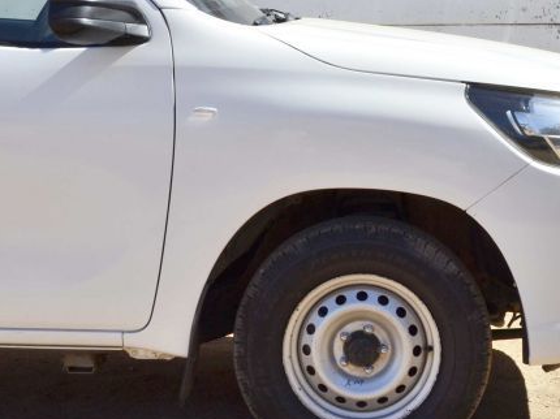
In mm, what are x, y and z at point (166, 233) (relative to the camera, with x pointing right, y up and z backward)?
(-352, -74, -4486)

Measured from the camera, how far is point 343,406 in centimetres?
463

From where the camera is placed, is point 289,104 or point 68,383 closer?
point 289,104

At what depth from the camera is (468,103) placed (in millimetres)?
4457

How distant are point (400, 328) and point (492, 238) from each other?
42cm

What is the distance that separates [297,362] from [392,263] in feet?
1.46

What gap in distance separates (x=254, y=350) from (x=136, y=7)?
1.14 m

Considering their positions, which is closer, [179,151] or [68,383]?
[179,151]

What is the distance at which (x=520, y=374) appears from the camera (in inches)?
232

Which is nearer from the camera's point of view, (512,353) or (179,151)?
(179,151)

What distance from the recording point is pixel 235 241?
4.62 m

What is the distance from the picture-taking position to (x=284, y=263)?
4544mm

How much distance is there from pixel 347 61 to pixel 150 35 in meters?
0.62

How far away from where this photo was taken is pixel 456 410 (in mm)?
4553

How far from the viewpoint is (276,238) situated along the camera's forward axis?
4.73 meters

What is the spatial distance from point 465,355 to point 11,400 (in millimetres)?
2003

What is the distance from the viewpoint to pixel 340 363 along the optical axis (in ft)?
15.1

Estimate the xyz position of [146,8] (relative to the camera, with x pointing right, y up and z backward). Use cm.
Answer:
(-42, 63, -453)

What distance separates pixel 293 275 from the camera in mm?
4529

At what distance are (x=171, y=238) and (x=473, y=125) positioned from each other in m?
1.00

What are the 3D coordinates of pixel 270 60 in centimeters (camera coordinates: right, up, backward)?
(-3, 47, -450)
